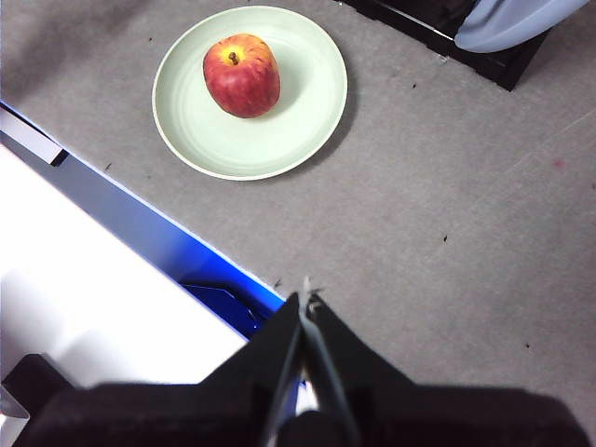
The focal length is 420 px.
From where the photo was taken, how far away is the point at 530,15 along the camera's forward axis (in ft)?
1.009

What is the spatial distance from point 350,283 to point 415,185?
11.6 centimetres

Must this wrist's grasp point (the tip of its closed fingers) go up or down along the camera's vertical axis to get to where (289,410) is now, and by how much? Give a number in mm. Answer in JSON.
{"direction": "down", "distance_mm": 20}

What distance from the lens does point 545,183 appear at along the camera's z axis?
0.402m

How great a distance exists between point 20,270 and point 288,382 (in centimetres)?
41.4

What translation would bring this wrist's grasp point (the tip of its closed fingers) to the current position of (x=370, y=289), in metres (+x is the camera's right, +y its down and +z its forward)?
(0.060, 0.036, 0.253)

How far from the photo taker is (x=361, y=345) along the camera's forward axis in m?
0.095

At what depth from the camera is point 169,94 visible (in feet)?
1.438

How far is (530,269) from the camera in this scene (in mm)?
381

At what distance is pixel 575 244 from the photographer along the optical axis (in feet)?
1.260

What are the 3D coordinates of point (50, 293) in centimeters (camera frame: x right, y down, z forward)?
(-24.2, 6.8, 40.1)

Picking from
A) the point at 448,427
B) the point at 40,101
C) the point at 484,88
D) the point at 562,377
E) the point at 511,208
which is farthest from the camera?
the point at 40,101

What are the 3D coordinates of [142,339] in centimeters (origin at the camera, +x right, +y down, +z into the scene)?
(-14.8, 10.7, 38.3)

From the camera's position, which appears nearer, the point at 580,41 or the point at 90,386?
the point at 90,386

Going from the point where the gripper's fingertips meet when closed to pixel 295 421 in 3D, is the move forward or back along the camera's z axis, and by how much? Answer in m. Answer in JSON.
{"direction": "back", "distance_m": 0.066}

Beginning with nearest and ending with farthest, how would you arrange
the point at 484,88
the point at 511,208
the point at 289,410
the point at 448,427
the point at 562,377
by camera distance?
the point at 448,427
the point at 289,410
the point at 562,377
the point at 511,208
the point at 484,88

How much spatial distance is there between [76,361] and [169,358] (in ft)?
0.278

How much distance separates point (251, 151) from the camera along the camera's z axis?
42.6 centimetres

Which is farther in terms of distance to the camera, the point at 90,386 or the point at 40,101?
the point at 40,101

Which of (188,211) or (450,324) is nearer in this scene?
(450,324)

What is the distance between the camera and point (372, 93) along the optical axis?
1.450ft

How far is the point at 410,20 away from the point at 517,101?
0.138 metres

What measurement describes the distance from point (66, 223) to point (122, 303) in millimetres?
104

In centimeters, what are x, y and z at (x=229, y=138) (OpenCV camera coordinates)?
(-7.8, -8.6, 43.1)

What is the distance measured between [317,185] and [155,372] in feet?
0.746

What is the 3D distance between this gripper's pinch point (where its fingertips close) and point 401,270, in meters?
0.272

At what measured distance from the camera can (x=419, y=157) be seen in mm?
418
